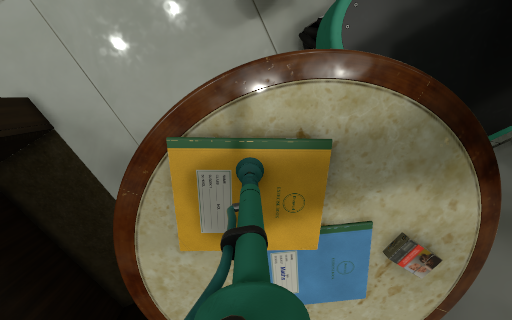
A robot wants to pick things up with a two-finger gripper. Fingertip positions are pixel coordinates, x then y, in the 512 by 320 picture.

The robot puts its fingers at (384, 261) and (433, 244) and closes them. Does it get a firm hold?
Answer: Yes

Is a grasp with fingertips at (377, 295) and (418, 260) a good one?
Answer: No

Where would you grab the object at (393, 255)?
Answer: [[395, 267], [426, 238]]

